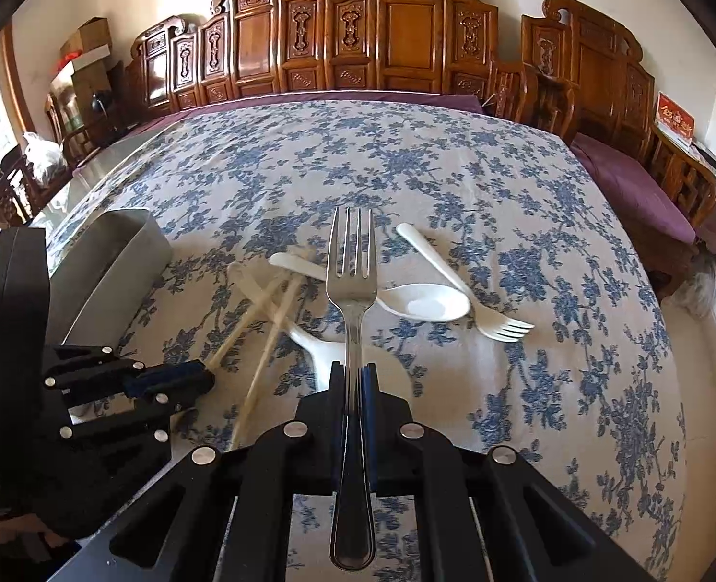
depth of the white plastic fork at pixel column 455, row 283 relative to the metal fork at pixel column 352, row 283, how much more
6.2 centimeters

depth of the spot at pixel column 570, row 221 relative to the spot at pixel column 340, row 243, how much more
10.0 centimeters

depth of the spot at pixel column 146, row 246 relative to the spot at pixel column 252, row 404, how much more
4.9 centimeters

depth of the spot at pixel column 447, row 255 relative to the spot at pixel column 526, row 338, how much more
5.3 centimeters

Report the depth value at the spot at pixel column 255, row 148.
40.9 centimeters

What's the length of the vector from the metal fork at pixel column 352, row 283 to the white plastic fork at pixel column 455, row 283?
10.0 centimeters

Find the distance between the spot at pixel column 252, row 404 and the spot at pixel column 340, row 243.
11.7 centimeters

